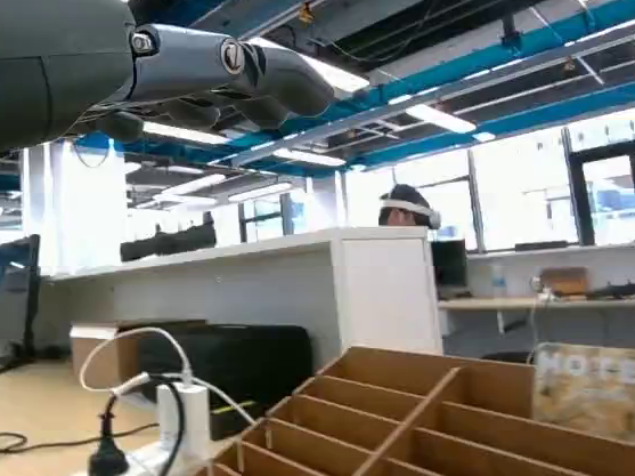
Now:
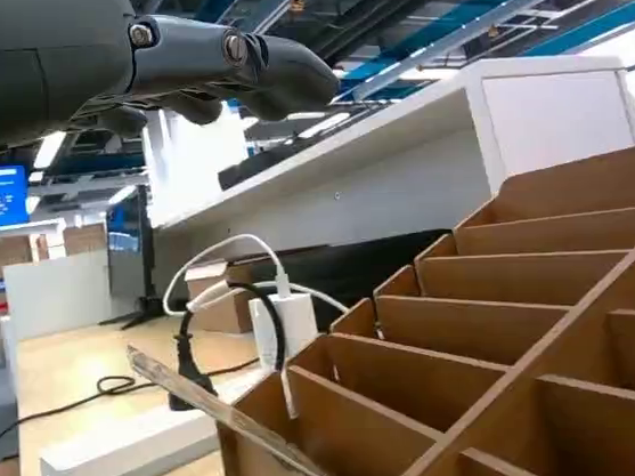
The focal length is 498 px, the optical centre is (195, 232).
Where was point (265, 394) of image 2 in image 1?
out of view
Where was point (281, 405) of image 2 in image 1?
out of view
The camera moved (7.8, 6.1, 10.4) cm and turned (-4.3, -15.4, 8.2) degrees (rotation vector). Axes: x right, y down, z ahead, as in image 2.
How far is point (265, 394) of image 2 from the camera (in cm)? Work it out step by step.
Match in image 1: out of view, so can't triangulate
Depth ≈ 20.5 cm
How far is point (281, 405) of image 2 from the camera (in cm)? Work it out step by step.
Match in image 1: out of view, so can't triangulate
Depth ≈ 20.6 cm
